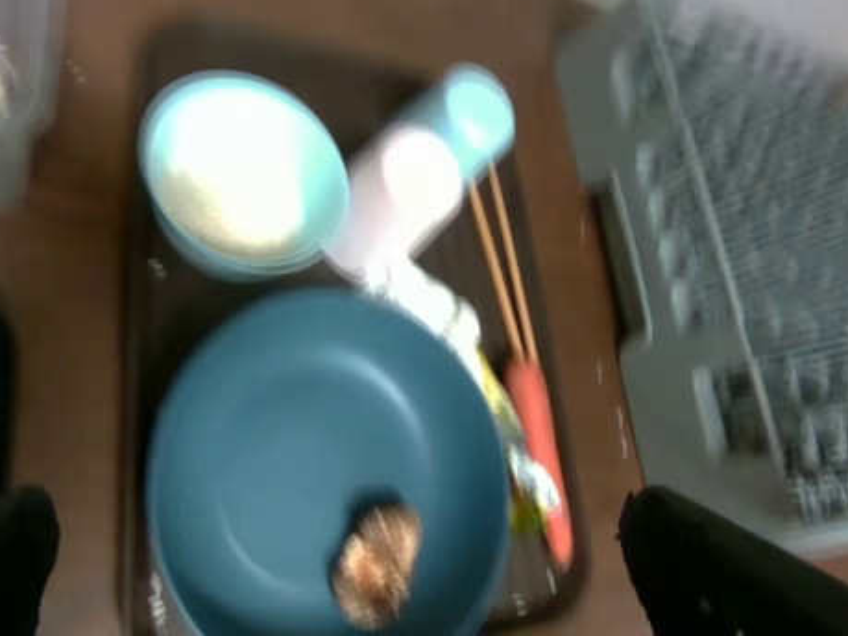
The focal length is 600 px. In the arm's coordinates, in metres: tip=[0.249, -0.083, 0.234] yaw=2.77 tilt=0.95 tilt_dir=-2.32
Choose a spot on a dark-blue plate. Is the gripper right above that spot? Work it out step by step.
Dark-blue plate: pixel (326, 416)
Going straight down, the gripper lands at: (117, 541)
Gap right in the picture: about 0.108 m
Gap up in the picture: about 0.072 m
Picture right, in the arm's axes = (cos(yaw), sin(yaw)) = (cos(2.77), sin(2.77)) = (-0.932, 0.363)
Picture up, in the arm's axes = (-sin(yaw), cos(yaw)) = (-0.363, -0.932)
Move = gap right * picture right + gap up * picture up = 0.108 * (-0.932, 0.363) + 0.072 * (-0.363, -0.932) = (-0.127, -0.028) m
New position = tip + move = (0.249, -0.083) + (-0.127, -0.028) = (0.122, -0.111) m
Length of the move = sqrt((-0.127)^2 + (-0.028)^2) = 0.130 m
Lined up (within 0.02 m)? 0.130 >= 0.02, so no
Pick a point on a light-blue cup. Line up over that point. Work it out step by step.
Light-blue cup: pixel (248, 106)
Going straight down, the gripper lands at: (117, 541)
Gap right in the picture: about 0.036 m
Gap up in the picture: about 0.252 m
Picture right, in the arm's axes = (cos(yaw), sin(yaw)) = (cos(2.77), sin(2.77)) = (-0.932, 0.363)
Picture up, in the arm's axes = (-sin(yaw), cos(yaw)) = (-0.363, -0.932)
Move = gap right * picture right + gap up * picture up = 0.036 * (-0.932, 0.363) + 0.252 * (-0.363, -0.932) = (-0.125, -0.222) m
New position = tip + move = (0.249, -0.083) + (-0.125, -0.222) = (0.124, -0.305) m
Length of the move = sqrt((-0.125)^2 + (-0.222)^2) = 0.255 m
Lined up before moving (within 0.02 m)? 0.255 >= 0.02, so no
